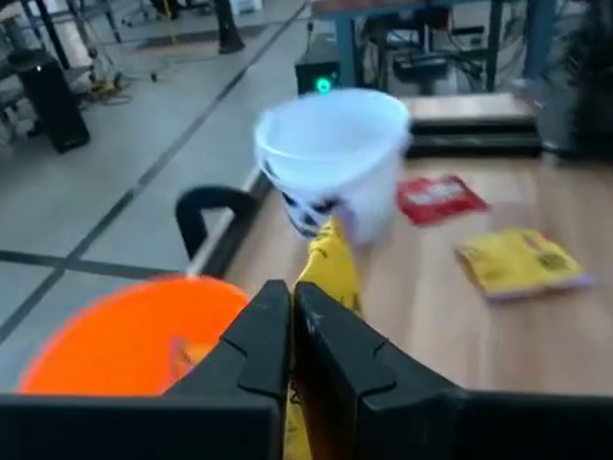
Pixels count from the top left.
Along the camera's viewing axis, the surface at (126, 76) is 409 cm out.
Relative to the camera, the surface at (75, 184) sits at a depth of 258 cm.
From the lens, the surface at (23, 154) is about 305 cm away.
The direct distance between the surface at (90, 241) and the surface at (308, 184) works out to 197 cm.
